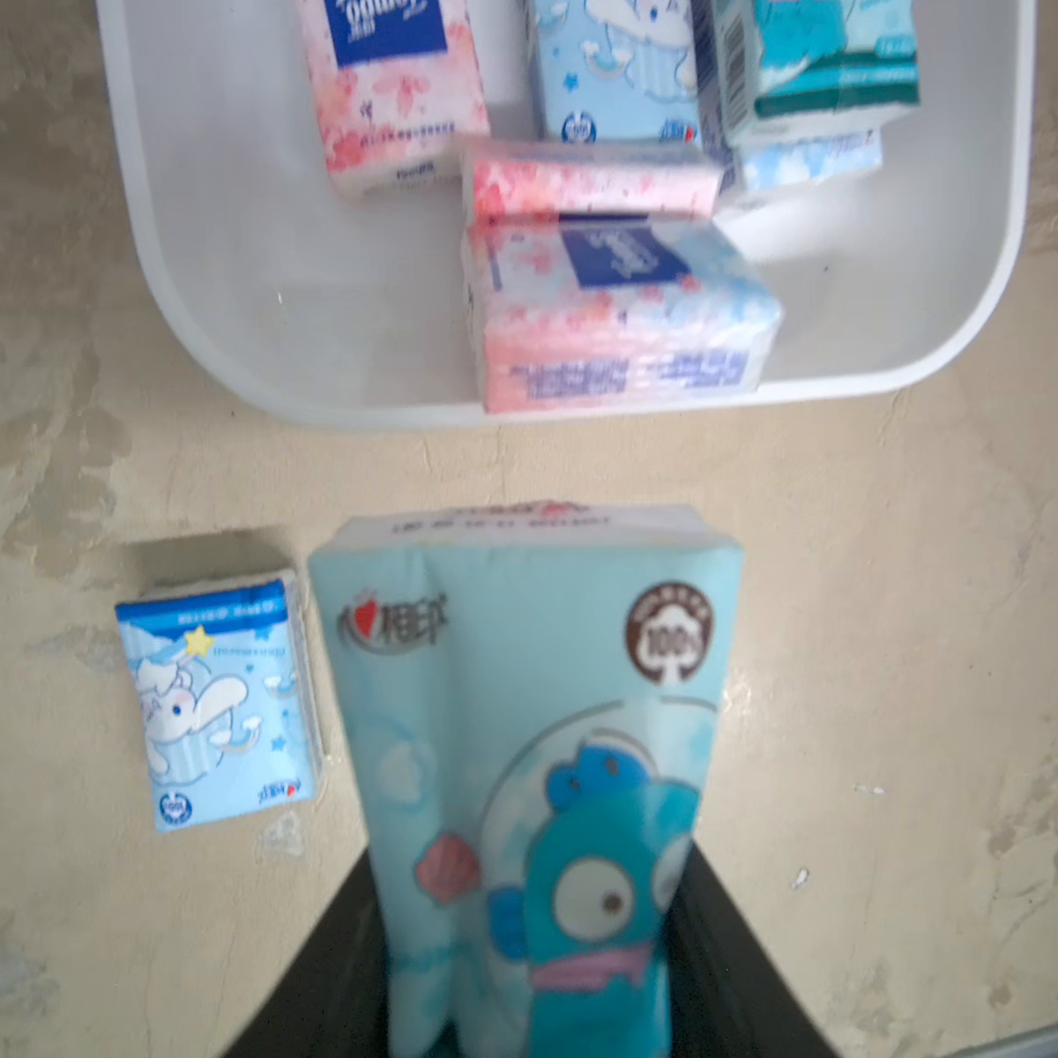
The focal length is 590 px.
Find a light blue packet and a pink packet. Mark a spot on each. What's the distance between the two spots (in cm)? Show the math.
Light blue packet: pixel (212, 644), depth ~ 18.7 cm
Pink packet: pixel (389, 53), depth ~ 17.1 cm
Gap across the image ~ 17.4 cm
Depth gap = 18.7 - 17.1 = 1.6 cm
Straight-line distance = sqrt(gap across the image**2 + depth gap**2) = sqrt(17.4**2 + 1.6**2) = 17.5 cm
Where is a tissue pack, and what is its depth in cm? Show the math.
Location: (530, 633)
Edge pixels: (356, 780), (704, 780)
Size in the image = 704 - 356 = 348 px
Physical size ~ 4.1 cm
Depth = focal length * physical size / size in the image = 590 * 4.1 / 348 = 7.0 cm
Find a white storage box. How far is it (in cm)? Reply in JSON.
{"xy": [307, 288], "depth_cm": 20.4}
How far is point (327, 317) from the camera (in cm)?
20.6
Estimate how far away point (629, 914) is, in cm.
7.1
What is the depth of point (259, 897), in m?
0.228
